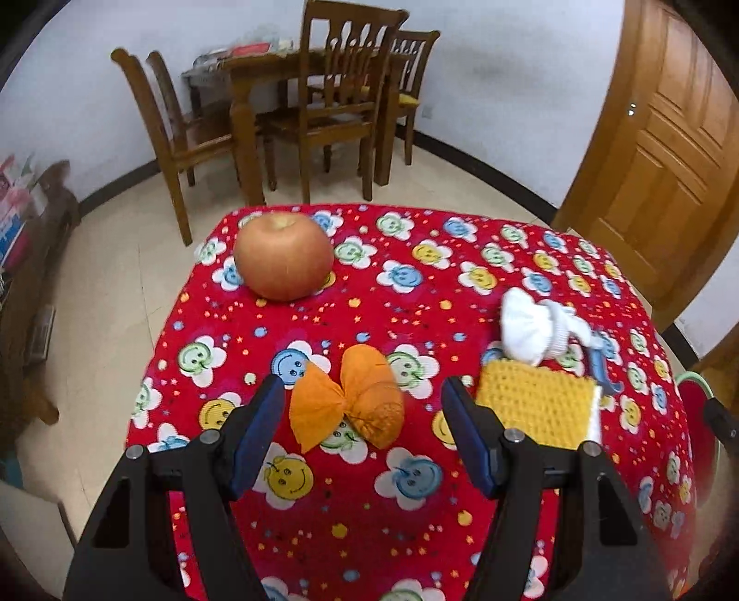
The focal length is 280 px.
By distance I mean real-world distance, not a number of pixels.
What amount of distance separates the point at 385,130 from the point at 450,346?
1311 millimetres

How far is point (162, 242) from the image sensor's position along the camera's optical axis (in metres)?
1.095

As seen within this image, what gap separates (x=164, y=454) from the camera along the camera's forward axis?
0.201 feet

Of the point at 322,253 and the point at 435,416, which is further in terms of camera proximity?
the point at 322,253

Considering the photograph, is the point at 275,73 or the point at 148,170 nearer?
the point at 275,73

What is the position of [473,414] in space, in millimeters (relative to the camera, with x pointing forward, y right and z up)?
(86, 36, -36)

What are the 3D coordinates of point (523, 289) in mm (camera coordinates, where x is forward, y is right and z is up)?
(243, 150, 16)

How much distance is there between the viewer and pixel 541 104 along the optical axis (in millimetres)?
1027

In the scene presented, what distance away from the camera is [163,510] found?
0.168 ft

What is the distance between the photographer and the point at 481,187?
1565 mm

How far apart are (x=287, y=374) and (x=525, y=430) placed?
0.153m

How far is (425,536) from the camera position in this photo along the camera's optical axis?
0.388ft

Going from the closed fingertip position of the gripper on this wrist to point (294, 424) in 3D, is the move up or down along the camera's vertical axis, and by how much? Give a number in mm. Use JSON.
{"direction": "down", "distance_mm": 33}

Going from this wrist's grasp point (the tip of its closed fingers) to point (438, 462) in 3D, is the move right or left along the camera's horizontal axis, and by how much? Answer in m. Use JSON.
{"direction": "right", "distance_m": 0.043}

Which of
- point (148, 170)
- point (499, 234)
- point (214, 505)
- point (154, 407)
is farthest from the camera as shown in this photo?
point (148, 170)

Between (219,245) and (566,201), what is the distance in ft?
5.524

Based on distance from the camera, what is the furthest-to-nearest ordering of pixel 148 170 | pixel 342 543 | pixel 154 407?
pixel 148 170, pixel 154 407, pixel 342 543

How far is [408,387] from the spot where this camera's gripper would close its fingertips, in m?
0.058

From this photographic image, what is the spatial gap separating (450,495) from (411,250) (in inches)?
8.24

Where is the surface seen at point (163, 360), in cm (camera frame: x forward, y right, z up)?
(16.9, -15.0, -4.0)

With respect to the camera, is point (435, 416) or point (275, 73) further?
point (275, 73)

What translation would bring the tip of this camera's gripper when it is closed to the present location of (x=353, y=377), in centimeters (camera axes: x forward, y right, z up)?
(2.6, -0.7, -0.5)

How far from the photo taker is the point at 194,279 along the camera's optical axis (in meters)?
0.224

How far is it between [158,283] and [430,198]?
4.493 feet

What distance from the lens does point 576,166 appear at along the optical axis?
108.2cm

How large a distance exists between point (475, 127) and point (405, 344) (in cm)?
183.4

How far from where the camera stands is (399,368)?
0.186 meters
